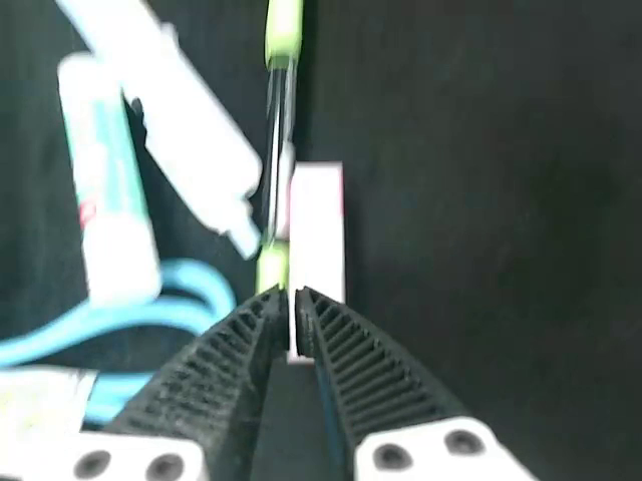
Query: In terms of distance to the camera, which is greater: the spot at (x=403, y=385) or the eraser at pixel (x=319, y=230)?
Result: The eraser at pixel (x=319, y=230), by depth.
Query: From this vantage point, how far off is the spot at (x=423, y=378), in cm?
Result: About 9.1 cm.
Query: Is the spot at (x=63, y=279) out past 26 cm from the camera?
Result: No
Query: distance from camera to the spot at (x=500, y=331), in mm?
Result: Somewhere near 157 mm.
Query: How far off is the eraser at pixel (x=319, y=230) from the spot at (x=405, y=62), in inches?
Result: 3.3 in
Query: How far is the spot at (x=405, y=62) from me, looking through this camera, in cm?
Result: It's about 18.3 cm away.
